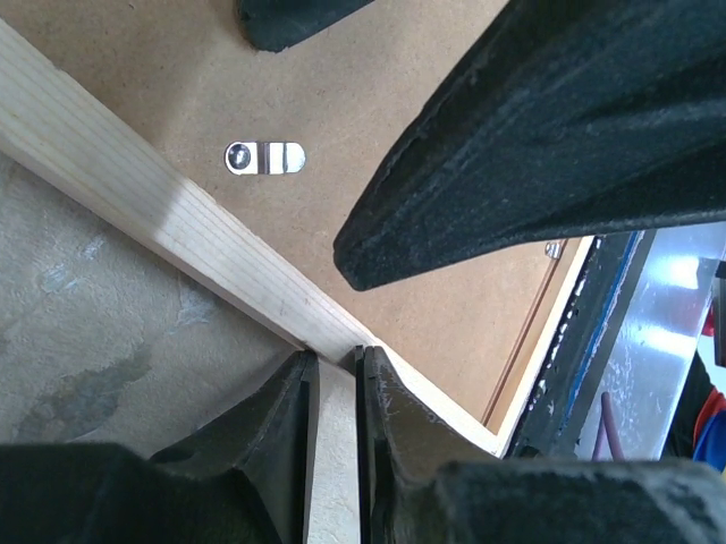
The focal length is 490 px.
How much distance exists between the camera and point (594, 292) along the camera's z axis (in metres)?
0.356

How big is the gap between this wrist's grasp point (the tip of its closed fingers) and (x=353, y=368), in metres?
0.005

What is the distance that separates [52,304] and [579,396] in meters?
0.364

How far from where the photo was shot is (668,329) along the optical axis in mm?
575

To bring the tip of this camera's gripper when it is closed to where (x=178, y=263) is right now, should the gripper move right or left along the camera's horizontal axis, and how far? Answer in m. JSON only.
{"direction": "left", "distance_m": 0.032}

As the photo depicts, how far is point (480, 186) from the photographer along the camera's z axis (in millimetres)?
63

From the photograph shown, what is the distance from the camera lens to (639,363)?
49.4 centimetres

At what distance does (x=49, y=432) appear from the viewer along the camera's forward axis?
107 mm

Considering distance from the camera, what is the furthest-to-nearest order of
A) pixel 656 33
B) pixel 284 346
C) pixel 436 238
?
pixel 284 346, pixel 436 238, pixel 656 33

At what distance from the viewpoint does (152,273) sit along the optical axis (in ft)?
0.383

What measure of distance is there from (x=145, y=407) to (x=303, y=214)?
0.211ft

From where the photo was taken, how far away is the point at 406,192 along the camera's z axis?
0.201ft

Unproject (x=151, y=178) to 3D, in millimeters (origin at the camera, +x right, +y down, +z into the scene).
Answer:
(-41, -18, 94)

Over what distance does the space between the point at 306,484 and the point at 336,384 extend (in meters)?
0.064

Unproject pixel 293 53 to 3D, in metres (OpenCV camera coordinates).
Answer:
(-0.017, -0.054, 0.121)

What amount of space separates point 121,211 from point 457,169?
66 millimetres

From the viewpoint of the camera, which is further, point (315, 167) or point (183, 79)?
point (315, 167)

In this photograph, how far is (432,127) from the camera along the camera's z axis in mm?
57

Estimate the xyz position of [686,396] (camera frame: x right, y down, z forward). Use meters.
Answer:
(0.654, 0.251, 0.970)

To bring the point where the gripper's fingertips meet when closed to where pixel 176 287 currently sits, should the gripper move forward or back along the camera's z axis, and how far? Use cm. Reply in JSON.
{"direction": "back", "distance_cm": 2.6}

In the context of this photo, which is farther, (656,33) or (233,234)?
(233,234)

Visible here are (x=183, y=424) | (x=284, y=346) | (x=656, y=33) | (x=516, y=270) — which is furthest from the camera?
(x=516, y=270)

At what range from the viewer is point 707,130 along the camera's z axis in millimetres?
66

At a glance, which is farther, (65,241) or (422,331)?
(422,331)

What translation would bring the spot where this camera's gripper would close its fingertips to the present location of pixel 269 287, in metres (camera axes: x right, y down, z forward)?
(-0.016, -0.023, -0.029)
